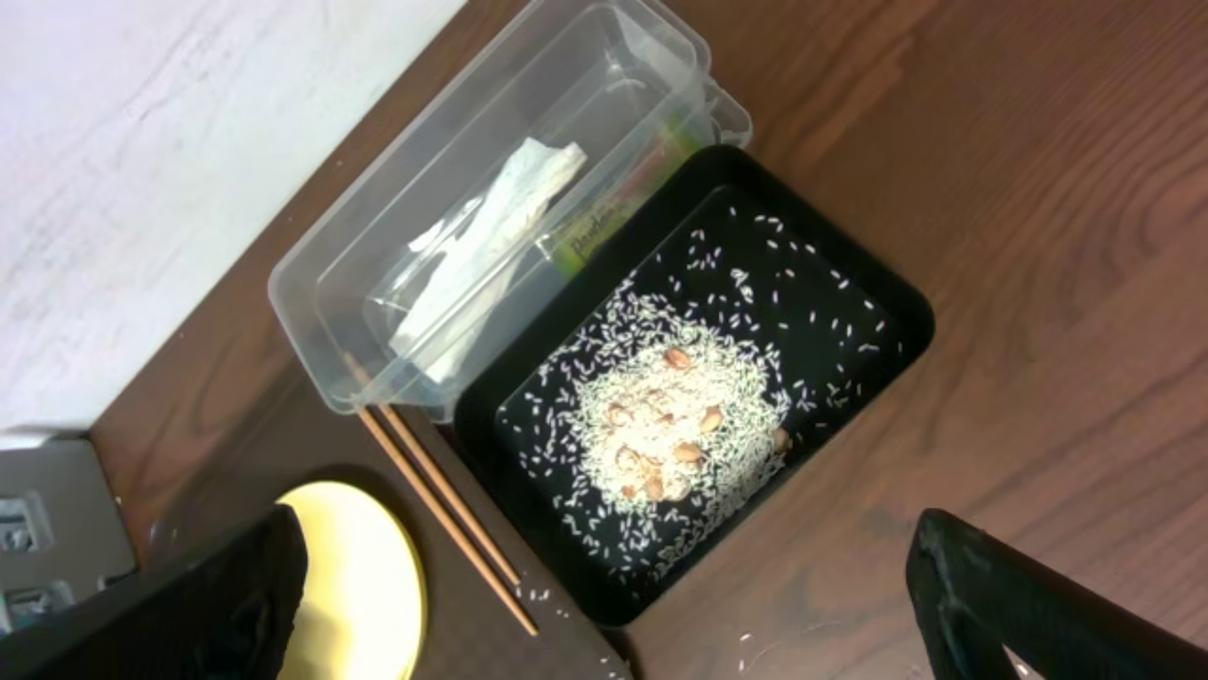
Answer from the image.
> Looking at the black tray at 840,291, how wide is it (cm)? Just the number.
19.1
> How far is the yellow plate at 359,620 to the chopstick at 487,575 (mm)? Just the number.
120
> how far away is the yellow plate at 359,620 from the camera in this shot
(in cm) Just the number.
46.5
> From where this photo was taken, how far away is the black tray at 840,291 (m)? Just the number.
0.387
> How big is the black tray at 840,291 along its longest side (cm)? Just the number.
28.7
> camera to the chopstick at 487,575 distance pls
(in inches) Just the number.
17.0
